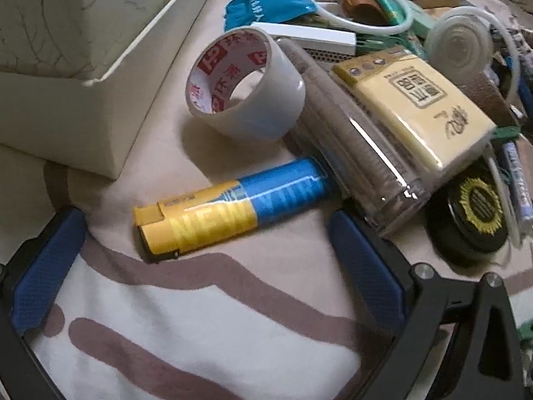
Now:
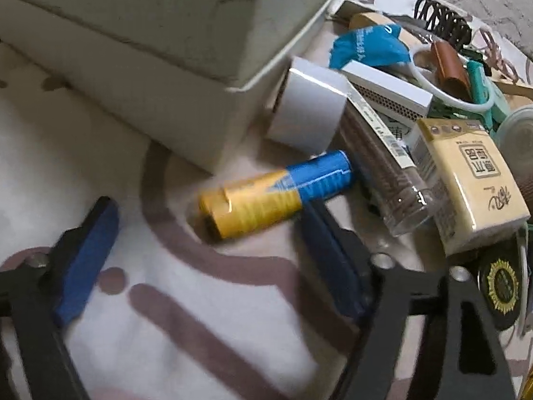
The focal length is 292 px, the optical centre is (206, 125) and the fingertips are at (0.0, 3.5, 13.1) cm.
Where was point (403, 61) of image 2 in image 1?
[309, 10]
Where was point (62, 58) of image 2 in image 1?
out of view
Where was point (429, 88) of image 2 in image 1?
[340, 24]
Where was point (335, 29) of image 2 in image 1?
out of view
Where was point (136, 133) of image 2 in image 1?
[30, 158]
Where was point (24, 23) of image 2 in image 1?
out of view
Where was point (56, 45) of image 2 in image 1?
out of view
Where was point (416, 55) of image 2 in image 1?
out of view
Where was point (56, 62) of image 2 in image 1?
out of view
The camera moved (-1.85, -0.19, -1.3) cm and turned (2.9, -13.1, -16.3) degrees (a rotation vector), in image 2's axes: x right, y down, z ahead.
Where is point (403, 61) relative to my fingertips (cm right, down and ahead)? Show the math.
Match in image 1: (309, 10)
Lens distortion: too large to triangulate
Depth by eye ≈ 16.7 cm
Right of the camera ≈ 13.8 cm
Down from the camera ≈ -4.5 cm
From the fingertips = (right, down, depth) - fingertips = (13.8, -4.5, 16.7) - (0.0, 3.5, 13.1) = (13.8, -8.0, 3.6) cm
Between the fingers? no
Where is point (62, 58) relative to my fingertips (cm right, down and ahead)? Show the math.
Match in image 1: out of view, so can't triangulate
Depth by eye ≈ 13.9 cm
Right of the camera ≈ -7.6 cm
Down from the camera ≈ -3.6 cm
From the fingertips = (right, down, depth) - fingertips = (-7.6, -3.6, 13.9) - (0.0, 3.5, 13.1) = (-7.6, -7.1, 0.8) cm
Between the fingers? no
